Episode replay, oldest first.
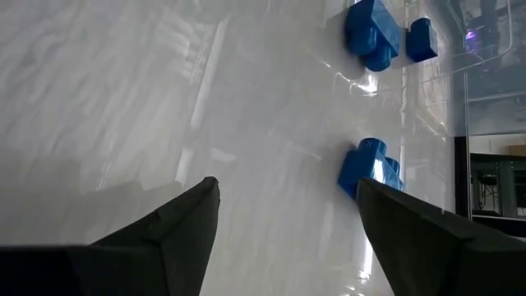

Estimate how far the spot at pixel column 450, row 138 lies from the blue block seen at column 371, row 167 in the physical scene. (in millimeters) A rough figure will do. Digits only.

349

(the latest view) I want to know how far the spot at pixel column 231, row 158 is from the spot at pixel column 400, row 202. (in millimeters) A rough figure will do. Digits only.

123

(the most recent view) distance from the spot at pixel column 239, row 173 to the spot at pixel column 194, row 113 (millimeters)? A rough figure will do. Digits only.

51

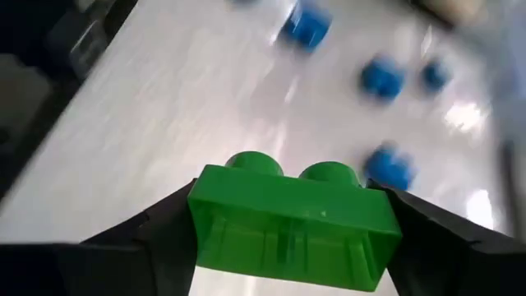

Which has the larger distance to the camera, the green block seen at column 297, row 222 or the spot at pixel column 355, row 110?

spot at pixel column 355, row 110

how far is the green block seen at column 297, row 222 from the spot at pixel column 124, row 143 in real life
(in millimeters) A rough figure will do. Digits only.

270

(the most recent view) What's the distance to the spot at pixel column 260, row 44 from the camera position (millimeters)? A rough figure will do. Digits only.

404

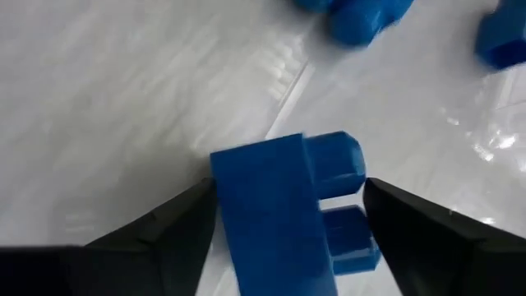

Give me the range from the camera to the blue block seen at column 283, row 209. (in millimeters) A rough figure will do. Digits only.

101

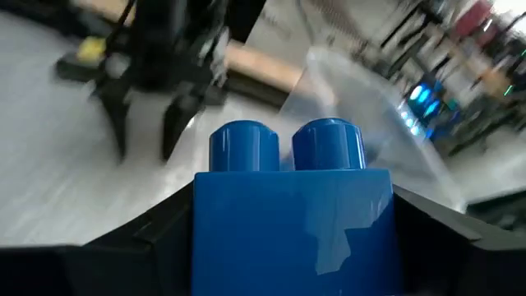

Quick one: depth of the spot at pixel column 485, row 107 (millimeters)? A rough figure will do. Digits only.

2627

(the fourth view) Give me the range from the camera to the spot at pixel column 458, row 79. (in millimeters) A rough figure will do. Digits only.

2781

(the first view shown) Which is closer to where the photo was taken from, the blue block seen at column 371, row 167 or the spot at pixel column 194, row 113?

spot at pixel column 194, row 113

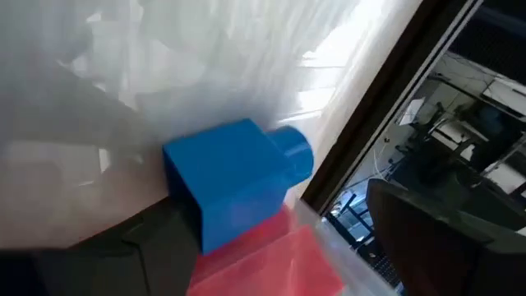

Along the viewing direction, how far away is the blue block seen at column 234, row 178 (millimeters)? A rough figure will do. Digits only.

93

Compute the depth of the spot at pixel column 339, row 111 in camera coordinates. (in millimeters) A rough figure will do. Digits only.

169

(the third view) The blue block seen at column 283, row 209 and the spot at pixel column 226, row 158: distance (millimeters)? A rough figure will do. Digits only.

30

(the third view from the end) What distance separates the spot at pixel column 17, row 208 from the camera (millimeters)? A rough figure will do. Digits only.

106

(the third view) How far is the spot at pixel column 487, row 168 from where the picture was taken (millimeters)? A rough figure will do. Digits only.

212

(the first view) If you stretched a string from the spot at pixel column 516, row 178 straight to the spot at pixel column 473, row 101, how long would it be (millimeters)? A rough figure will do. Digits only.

2898

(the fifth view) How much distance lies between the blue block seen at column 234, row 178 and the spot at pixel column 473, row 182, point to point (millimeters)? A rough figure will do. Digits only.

3162

